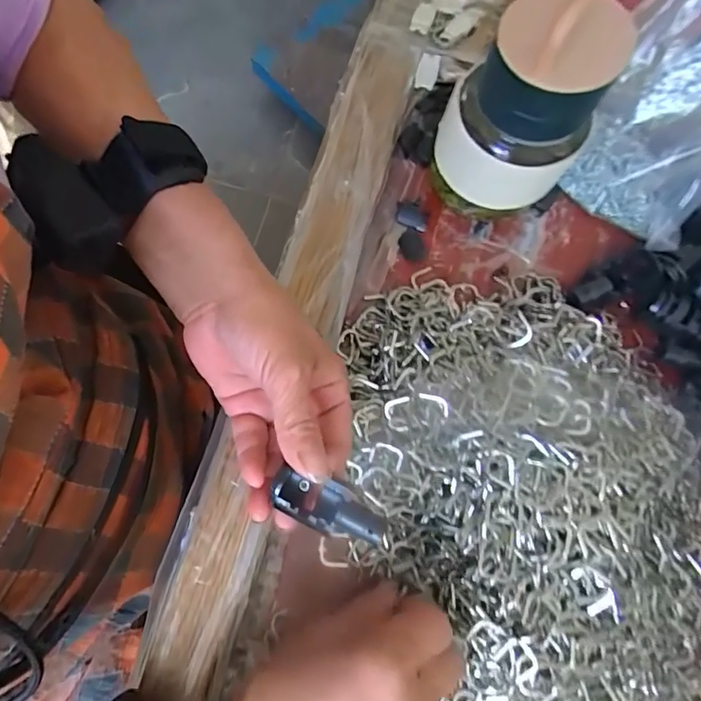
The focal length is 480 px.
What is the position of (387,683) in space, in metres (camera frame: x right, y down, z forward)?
(0.014, 0.137, 0.196)

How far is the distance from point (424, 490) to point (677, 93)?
0.855ft

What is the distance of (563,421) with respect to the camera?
10.19 inches

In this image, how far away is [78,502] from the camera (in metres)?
0.259

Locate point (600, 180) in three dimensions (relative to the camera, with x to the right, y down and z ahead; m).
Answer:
(0.160, -0.111, 0.334)

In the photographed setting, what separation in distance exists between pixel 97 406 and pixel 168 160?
0.149 metres

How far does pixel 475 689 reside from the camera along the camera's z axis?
253 millimetres

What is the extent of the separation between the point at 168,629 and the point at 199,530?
0.170 ft

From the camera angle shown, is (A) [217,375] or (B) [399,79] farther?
(B) [399,79]

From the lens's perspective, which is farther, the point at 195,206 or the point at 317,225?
the point at 317,225

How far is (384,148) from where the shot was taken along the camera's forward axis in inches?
12.55

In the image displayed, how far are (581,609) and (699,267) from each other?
0.218 meters

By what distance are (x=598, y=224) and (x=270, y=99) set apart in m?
1.059

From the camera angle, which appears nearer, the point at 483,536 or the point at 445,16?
the point at 483,536

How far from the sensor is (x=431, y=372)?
10.47 inches

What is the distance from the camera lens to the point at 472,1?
357mm

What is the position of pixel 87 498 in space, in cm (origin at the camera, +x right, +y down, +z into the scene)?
(-15.5, 8.7, 26.4)

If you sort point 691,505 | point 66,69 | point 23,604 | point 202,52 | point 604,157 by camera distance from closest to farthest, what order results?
1. point 66,69
2. point 23,604
3. point 691,505
4. point 604,157
5. point 202,52

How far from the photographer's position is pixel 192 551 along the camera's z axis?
24.8cm

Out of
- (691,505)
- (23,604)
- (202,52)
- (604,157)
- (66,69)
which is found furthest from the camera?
(202,52)

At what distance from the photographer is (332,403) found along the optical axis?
234 millimetres

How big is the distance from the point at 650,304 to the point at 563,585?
17.5 cm

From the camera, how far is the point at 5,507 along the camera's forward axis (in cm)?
20.8
